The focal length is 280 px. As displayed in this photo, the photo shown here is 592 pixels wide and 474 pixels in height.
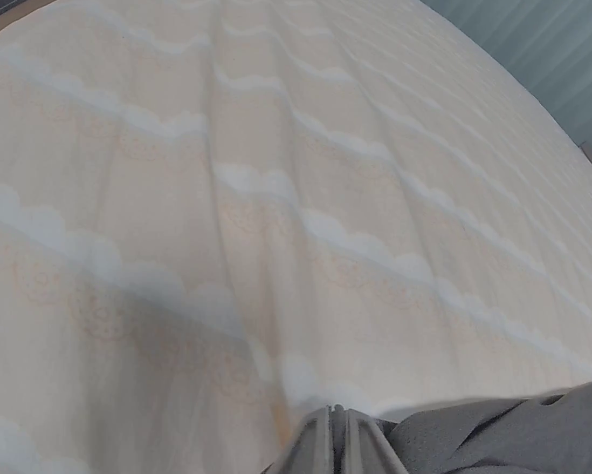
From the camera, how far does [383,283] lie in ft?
0.433

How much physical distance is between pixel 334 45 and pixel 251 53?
10.9 centimetres

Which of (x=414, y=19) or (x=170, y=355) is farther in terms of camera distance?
(x=414, y=19)

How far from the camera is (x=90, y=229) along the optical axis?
0.101 meters

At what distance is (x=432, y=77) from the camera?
32.5 cm

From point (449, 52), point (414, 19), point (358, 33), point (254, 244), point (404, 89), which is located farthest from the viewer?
point (414, 19)

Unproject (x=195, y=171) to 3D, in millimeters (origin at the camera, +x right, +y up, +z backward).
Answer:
(-45, 30, -124)

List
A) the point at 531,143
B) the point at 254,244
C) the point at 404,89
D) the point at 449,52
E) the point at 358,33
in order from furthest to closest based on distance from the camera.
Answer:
the point at 449,52 > the point at 531,143 > the point at 358,33 > the point at 404,89 > the point at 254,244

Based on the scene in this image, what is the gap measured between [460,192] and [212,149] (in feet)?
0.614

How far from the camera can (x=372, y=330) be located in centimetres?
11.7

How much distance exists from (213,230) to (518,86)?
1.233m

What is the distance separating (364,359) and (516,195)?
280 millimetres

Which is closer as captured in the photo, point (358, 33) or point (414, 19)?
point (358, 33)

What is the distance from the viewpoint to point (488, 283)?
0.165 m

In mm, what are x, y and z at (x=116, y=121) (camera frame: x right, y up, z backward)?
(-93, 61, -129)

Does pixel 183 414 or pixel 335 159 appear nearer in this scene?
pixel 183 414

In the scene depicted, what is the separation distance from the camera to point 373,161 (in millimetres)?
175

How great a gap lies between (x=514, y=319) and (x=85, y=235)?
25.5cm

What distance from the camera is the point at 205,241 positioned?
110mm

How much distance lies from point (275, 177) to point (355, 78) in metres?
0.154

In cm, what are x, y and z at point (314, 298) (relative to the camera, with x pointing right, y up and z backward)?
(0.7, -2.5, -11.3)

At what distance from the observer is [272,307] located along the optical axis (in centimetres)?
10.5

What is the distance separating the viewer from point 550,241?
245mm
